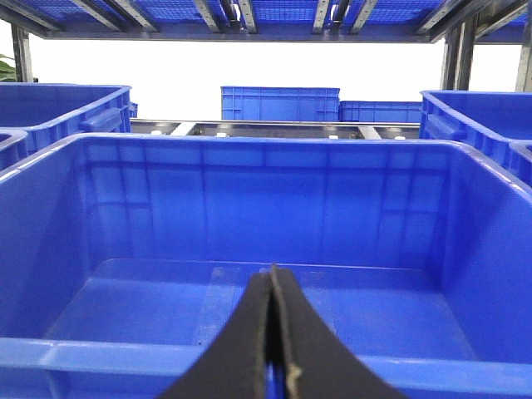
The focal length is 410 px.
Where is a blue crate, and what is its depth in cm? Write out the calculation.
Position in the image: (296, 104)
Opposite edges: (222, 103), (337, 105)
Apparent size = sqrt((337 - 222)^2 + (105 - 103)^2) = 115 px
True size: about 42.4 cm
Depth = focal length * true size / apparent size = 410 * 42.4 / 115 = 151.2 cm
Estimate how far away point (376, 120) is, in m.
1.842
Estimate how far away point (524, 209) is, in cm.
31.5
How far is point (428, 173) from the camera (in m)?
0.454
